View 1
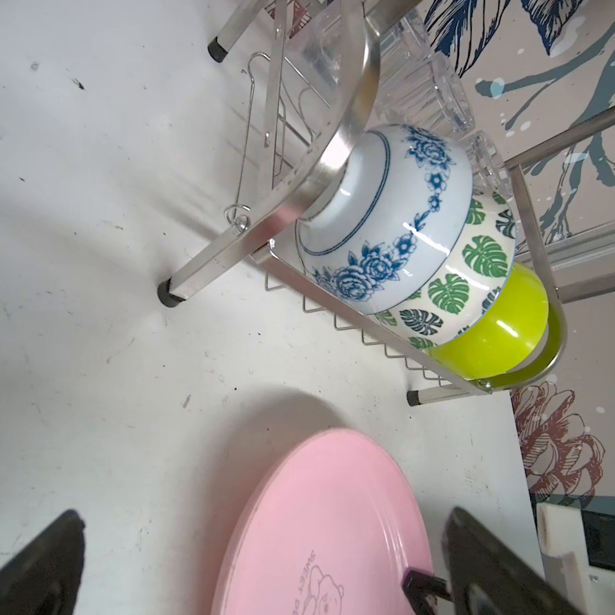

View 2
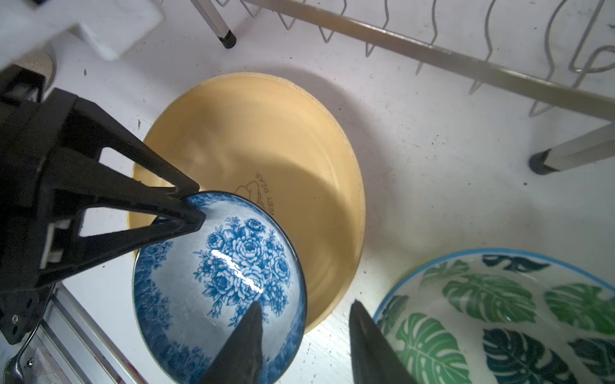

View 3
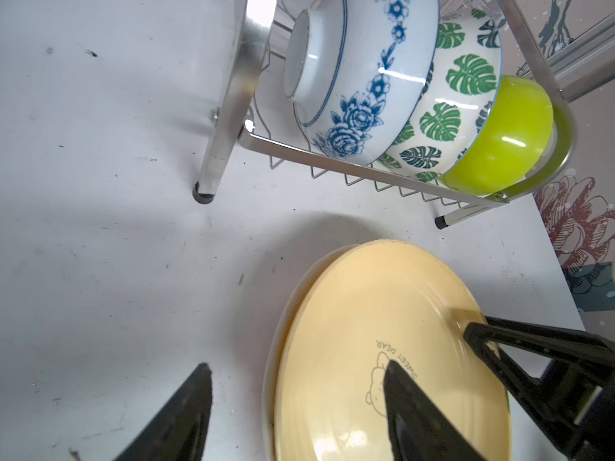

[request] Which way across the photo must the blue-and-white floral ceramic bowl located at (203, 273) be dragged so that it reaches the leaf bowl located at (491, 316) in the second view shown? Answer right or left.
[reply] Right
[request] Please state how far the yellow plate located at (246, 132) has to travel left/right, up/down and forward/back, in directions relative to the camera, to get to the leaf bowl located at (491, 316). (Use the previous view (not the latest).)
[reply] Right 16.4 cm, down 11.8 cm, back 5.6 cm
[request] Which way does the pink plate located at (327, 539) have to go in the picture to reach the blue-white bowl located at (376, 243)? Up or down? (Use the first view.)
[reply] Up
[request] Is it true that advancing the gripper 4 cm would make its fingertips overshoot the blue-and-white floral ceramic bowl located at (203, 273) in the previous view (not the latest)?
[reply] No
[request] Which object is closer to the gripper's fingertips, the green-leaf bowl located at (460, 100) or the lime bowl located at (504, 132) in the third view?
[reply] The green-leaf bowl
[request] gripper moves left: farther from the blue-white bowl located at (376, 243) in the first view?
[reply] Yes
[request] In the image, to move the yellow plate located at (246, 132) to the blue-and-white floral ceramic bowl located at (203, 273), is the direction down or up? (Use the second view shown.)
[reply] Down
